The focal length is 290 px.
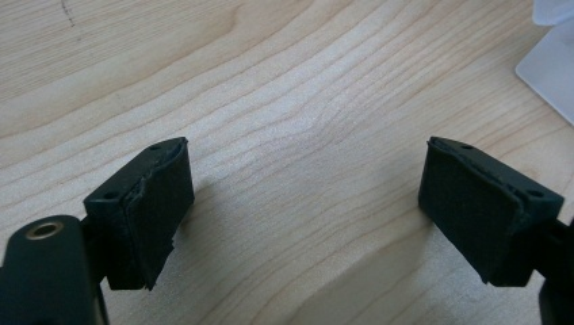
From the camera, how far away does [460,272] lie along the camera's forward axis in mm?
91

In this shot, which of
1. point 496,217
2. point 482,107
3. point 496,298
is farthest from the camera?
point 482,107

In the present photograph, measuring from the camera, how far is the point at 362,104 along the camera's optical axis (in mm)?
117

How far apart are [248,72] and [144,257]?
84mm

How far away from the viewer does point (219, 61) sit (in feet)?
0.41

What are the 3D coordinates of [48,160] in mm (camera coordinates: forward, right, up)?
(105, -87, 1)

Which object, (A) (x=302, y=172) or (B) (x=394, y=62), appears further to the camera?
(B) (x=394, y=62)

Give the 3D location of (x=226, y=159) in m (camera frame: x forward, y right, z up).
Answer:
(0.107, -0.022, 0.001)

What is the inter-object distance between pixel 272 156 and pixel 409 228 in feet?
0.17

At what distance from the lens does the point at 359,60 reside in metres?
0.13

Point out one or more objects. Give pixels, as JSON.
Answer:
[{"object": "clear case", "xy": [553, 64]}]

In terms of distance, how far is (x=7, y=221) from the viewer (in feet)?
0.32

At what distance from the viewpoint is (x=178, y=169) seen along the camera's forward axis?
8.3 cm

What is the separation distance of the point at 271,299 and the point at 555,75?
13.7 centimetres

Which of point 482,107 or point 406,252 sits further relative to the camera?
point 482,107

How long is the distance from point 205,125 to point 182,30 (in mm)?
53

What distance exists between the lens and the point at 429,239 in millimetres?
96

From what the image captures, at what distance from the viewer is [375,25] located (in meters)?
0.14
